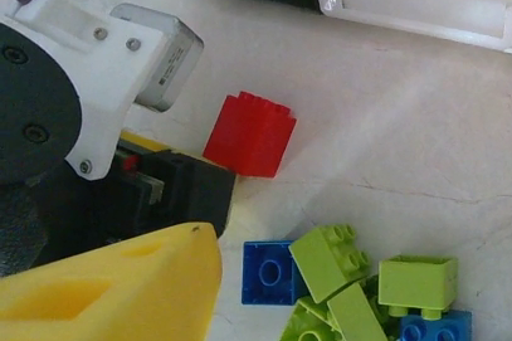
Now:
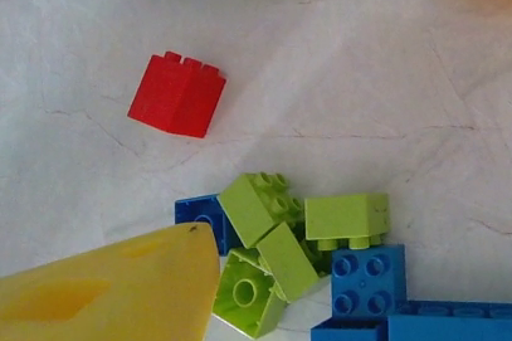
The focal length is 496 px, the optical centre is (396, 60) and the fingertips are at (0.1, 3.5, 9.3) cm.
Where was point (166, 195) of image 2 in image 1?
[231, 231]
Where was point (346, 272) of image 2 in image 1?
[416, 340]
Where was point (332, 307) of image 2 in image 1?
out of view
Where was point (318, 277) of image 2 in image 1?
out of view
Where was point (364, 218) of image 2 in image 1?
[439, 291]
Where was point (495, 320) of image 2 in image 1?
out of view
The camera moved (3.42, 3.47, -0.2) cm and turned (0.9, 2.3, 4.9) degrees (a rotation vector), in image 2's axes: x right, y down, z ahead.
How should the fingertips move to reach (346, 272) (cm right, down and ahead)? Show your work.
Match in image 1: (416, 340)
Lens distortion: small
Without the rotation = (416, 340) rotated by (-0.9, -2.3, -4.9) degrees = (421, 348)
Parallax in y = 348 - 272 = 76 px
Pixels from centre = 348 - 60 = 288 px
Depth = (focal length * move down - pixels from centre * move ahead) / parallax = (496 * 3.47 - 288 * (-0.2)) / 76 = (1721.12 - (-57.6)) / 76 = 1778.72 / 76 = 23.4 cm
Right of the camera = (x - centre x) * depth / focal length = (346 - 396) * 23.4 / 496 = -2.4 cm
Down from the camera = (y - centre y) * depth / focal length = (272 - 60) * 23.4 / 496 = 10.0 cm
From the fingertips = (right, down, depth) - fingertips = (-2.4, 10.0, 23.4) - (0.1, 3.5, 9.3) = (-2.5, 6.5, 14.1) cm
Is that point where the fingertips would close? no
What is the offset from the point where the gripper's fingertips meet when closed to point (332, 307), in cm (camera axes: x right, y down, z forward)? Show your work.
Match in image 1: out of view, so can't triangulate
Depth ~ 22.6 cm
Right of the camera = (x - centre x) * depth / focal length = (332 - 396) * 22.6 / 496 = -2.9 cm
Down from the camera = (y - centre y) * depth / focal length = (307 - 60) * 22.6 / 496 = 11.3 cm
From the fingertips = (right, down, depth) - fingertips = (-2.9, 11.3, 22.6) - (0.1, 3.5, 9.3) = (-3.0, 7.8, 13.3) cm
Is that point where the fingertips would close? no
